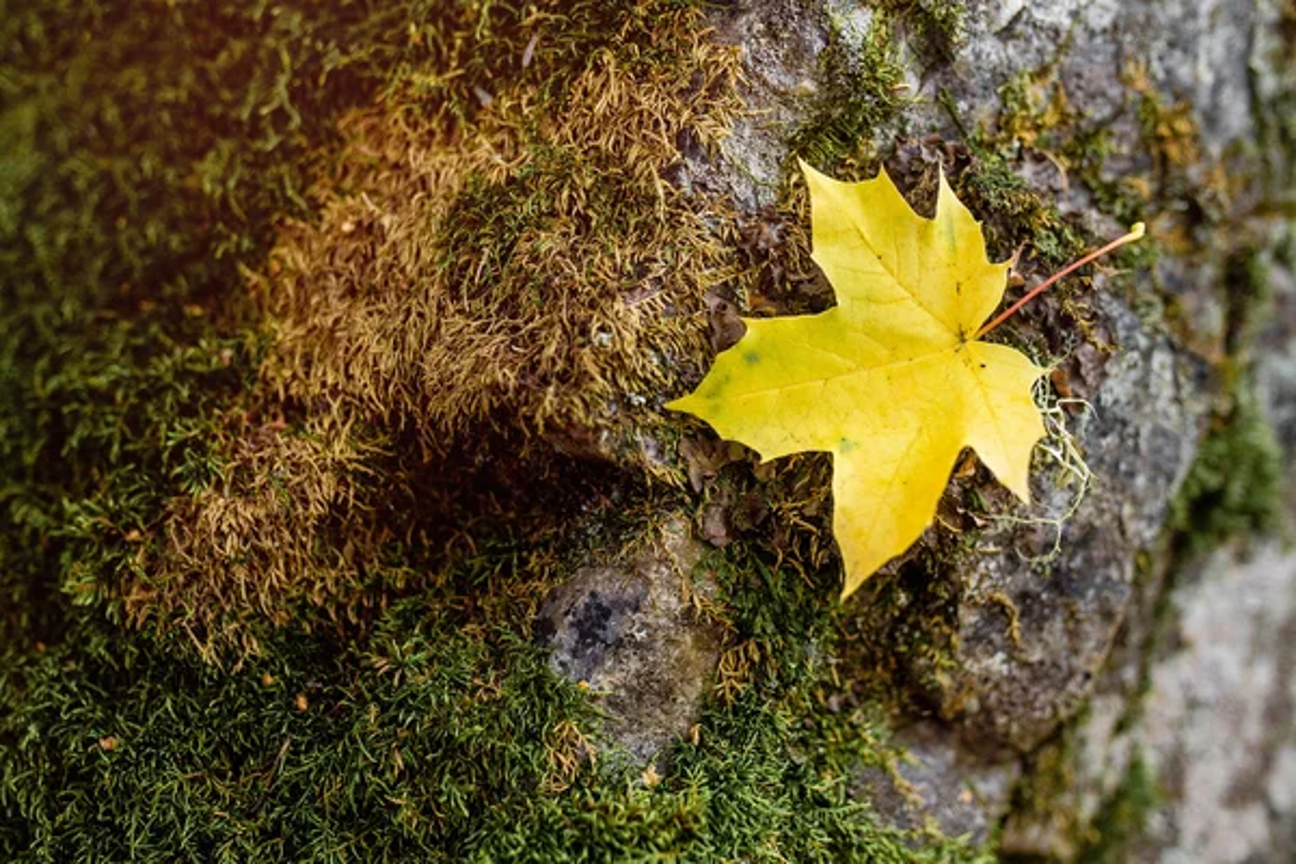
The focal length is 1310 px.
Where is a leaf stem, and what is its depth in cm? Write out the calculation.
Position in the image: (1059, 275)
Endpoints: (977, 333), (1141, 225)
Size in the image = sqrt((1141 - 977)**2 + (333 - 225)**2) = 196 px
Physical size ~ 5.0 cm
Distance = focal length * physical size / size in the image = 1310 * 5.0 / 196 = 33.4 cm
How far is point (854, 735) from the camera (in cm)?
36.7
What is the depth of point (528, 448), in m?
0.340
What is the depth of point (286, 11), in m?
0.367
